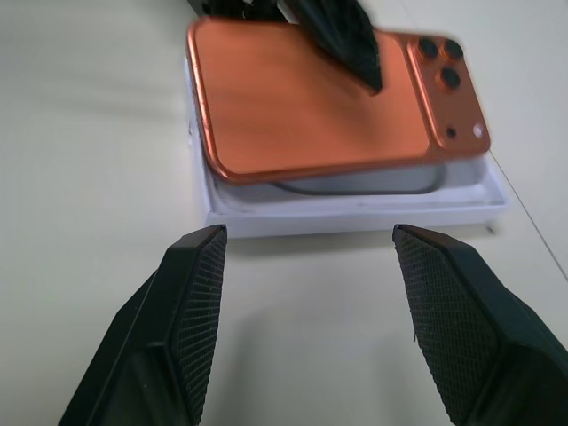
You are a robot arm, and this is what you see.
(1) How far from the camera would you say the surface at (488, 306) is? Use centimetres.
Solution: 6.2
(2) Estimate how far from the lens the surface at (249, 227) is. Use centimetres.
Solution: 15.3
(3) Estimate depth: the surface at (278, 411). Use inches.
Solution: 4.5
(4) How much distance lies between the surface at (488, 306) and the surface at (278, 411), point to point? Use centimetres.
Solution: 8.1
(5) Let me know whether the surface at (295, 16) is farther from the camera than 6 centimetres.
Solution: yes
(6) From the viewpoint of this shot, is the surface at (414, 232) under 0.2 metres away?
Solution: yes
